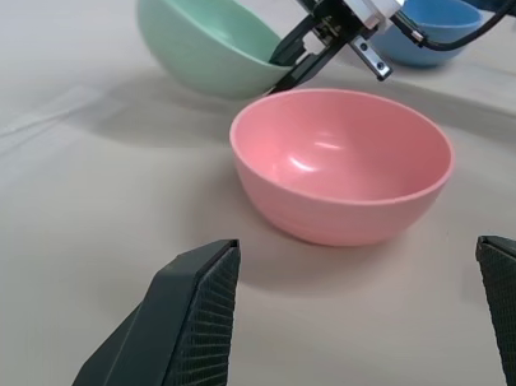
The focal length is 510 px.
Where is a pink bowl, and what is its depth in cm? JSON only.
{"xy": [340, 167], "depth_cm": 35.5}
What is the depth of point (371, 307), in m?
0.259
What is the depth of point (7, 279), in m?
0.251
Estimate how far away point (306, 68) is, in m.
0.386
